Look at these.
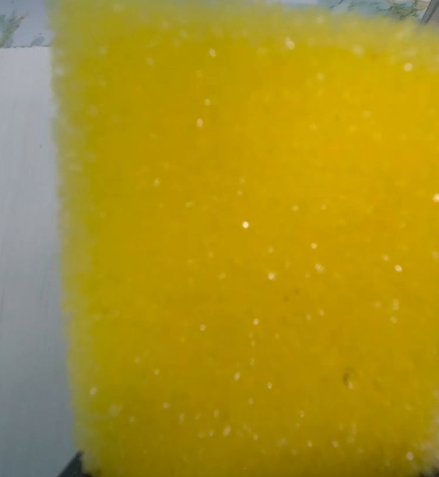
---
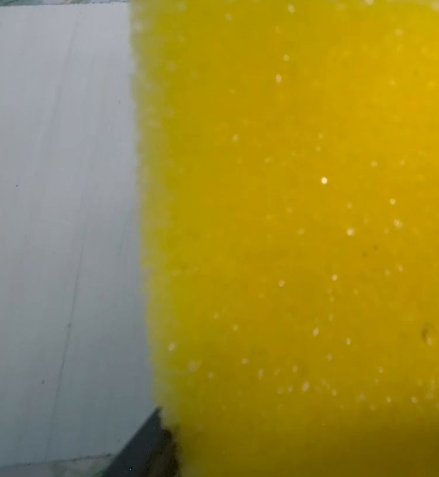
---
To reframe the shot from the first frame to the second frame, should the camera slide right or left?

Left

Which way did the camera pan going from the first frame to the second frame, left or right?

Left

